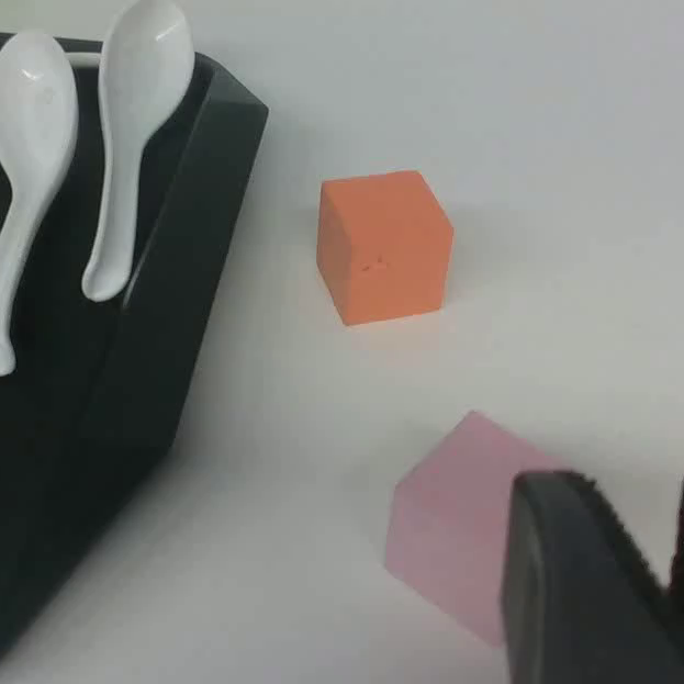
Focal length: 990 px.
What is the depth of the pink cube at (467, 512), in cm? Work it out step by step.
Physical size ~ 4.8 cm
Edges: (435, 604), (499, 425)
Size in the image = sqrt((499 - 435)**2 + (604 - 425)**2) = 190 px
Distance from the camera = focal length * physical size / size in the image = 990 * 4.8 / 190 = 25.0 cm
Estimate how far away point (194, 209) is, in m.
0.342
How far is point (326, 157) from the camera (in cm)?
39.5
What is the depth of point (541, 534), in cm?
10.3
